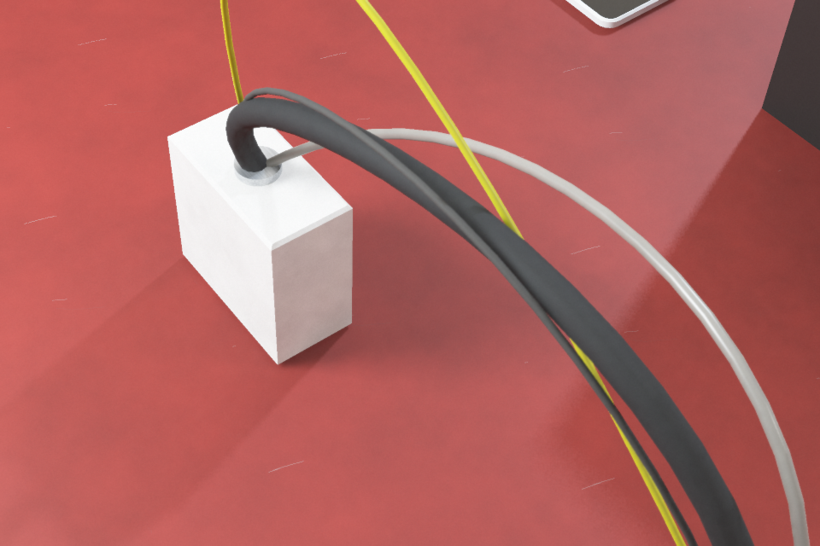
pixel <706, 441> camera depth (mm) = 751
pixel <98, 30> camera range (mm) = 951
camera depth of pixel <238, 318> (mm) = 790
